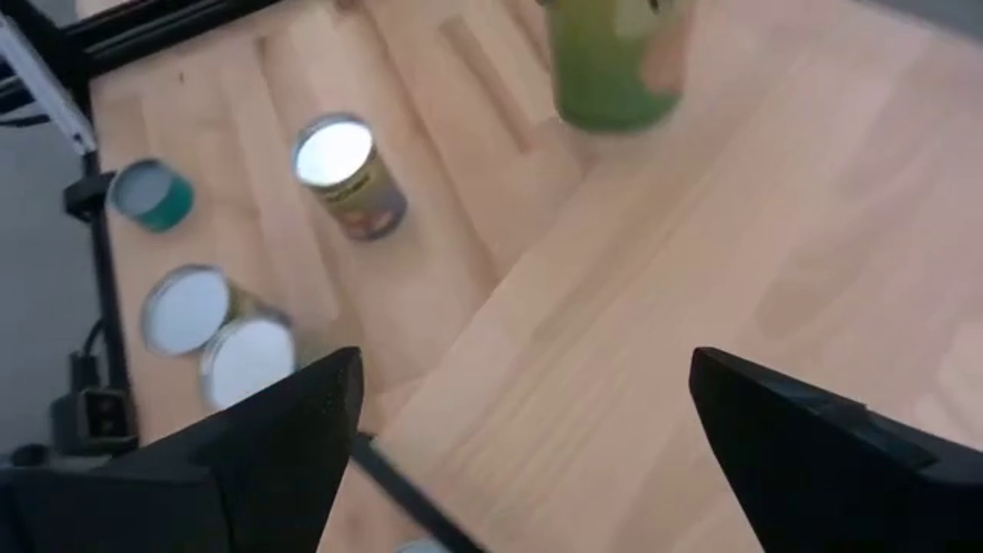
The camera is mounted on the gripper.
To fit around the can located at [340, 166], the fingers should spread 5.8 cm.
The actual length of the can located at [340, 166] is close to 11.0 cm.
